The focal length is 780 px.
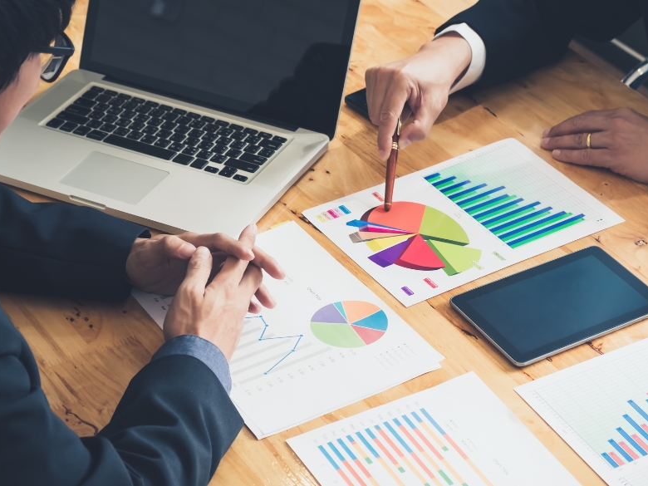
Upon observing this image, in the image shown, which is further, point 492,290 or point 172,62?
point 172,62

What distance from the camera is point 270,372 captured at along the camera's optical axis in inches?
38.7

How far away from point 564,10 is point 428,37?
29 centimetres

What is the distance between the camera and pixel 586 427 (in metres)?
0.93

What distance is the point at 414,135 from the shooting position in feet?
4.44

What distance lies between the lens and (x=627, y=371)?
100 centimetres

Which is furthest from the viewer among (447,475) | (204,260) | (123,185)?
(123,185)

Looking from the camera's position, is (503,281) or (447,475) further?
(503,281)

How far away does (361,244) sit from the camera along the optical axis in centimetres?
119

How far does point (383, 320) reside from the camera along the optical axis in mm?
1059

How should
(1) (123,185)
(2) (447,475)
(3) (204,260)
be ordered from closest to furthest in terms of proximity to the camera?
(2) (447,475) → (3) (204,260) → (1) (123,185)

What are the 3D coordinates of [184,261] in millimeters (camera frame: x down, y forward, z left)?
(25, 1064, 188)

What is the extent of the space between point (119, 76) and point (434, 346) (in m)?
0.80

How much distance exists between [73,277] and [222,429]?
0.36 metres

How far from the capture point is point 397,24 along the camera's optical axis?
69.0 inches

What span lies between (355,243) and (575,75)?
727mm

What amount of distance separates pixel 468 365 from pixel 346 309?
18 cm

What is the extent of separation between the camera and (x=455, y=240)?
3.94ft

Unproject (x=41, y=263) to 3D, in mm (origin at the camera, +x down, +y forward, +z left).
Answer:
(28, 1078, 383)

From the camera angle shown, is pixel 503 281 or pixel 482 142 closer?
pixel 503 281

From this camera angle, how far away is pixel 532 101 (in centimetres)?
154

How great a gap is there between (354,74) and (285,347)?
77cm

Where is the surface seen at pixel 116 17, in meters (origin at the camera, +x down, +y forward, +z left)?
(-0.41, 1.42, 0.37)
